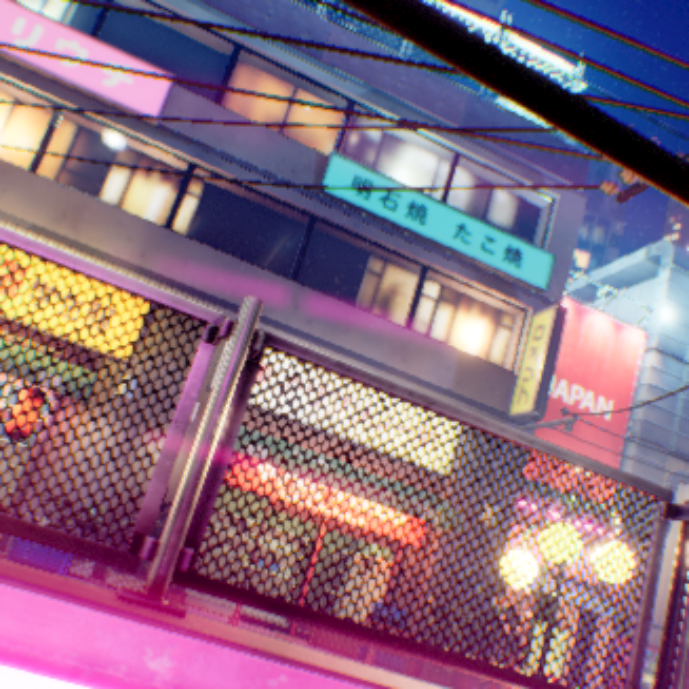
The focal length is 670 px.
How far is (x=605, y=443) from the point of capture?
58.8ft

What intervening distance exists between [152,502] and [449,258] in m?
13.5

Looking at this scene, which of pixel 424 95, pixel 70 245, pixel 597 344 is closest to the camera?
pixel 70 245

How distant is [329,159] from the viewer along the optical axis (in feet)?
49.0

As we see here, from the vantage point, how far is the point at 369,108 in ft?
51.9

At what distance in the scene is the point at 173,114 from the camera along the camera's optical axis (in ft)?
45.9

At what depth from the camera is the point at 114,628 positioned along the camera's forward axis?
6.91 ft

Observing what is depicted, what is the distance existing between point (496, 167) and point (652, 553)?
46.5 feet

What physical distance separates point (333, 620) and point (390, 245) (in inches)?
501

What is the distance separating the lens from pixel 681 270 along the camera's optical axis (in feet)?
64.7

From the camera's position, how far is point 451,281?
15.7 m

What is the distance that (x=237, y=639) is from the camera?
231cm

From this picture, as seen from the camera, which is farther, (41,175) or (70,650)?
(41,175)

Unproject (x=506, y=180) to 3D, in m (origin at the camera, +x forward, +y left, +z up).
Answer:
(16.79, -3.77, 3.82)

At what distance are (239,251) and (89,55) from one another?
477 centimetres

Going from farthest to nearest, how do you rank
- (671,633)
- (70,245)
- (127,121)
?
(127,121) > (70,245) > (671,633)

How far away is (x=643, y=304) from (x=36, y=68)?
1742 centimetres

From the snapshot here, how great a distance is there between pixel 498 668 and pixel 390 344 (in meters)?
11.6

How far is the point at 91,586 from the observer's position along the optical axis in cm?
245

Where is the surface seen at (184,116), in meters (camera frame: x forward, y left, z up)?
(14.06, 3.35, 4.62)

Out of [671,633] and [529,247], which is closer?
[671,633]

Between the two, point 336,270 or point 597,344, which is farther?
point 597,344

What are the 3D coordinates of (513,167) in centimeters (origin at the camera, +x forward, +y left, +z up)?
(1674, -390, 410)
